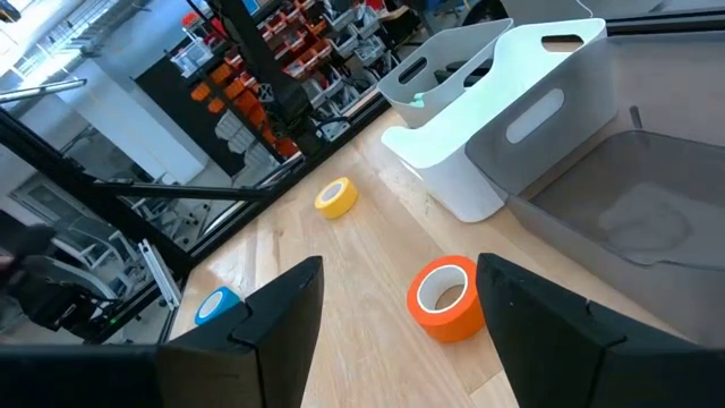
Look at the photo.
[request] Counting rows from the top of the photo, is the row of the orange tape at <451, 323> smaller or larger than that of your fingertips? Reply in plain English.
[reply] The row number is larger for the orange tape at <451, 323>.
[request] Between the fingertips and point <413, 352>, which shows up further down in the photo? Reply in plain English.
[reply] Point <413, 352> is further down in the photo.
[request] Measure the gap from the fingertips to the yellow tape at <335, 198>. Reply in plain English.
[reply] From the end effector fingertips to the yellow tape at <335, 198> it is 0.404 m.
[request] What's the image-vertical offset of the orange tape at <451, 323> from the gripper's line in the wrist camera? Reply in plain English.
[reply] From the hand camera's perspective, the orange tape at <451, 323> is offset from the gripper centerline by 0.110 m down.
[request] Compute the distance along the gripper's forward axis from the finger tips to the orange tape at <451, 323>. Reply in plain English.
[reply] To be level with the orange tape at <451, 323>, the gripper must still advance 0.113 m.
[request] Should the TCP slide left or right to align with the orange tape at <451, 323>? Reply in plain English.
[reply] The orange tape at <451, 323> lies to the gripper's right.
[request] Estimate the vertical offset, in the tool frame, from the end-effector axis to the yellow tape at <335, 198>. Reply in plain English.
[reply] The up/down move of the end effector in its own frame that lines it up with the yellow tape at <335, 198> is 0.113 m down.
